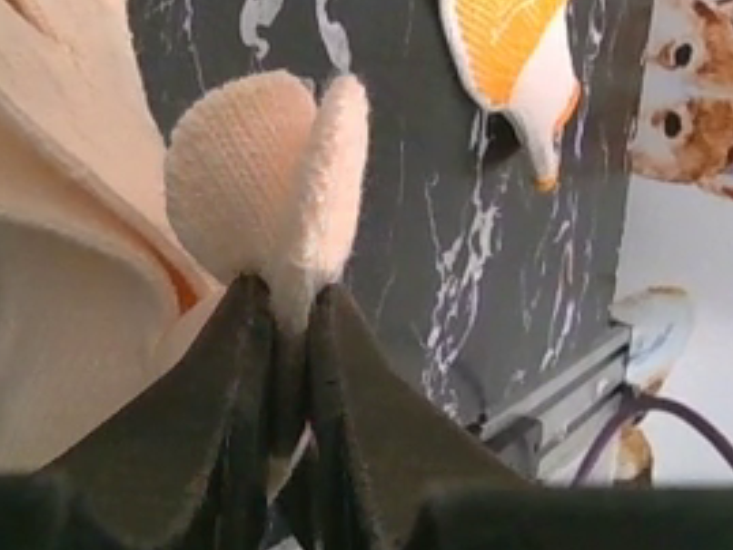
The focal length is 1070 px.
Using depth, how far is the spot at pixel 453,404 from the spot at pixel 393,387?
401 mm
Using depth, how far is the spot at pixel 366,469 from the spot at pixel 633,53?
612 mm
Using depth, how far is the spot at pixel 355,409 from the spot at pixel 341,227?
53 mm
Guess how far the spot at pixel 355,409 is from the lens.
97 mm
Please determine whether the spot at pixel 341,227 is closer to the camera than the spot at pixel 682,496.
no
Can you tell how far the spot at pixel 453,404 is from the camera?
500 mm
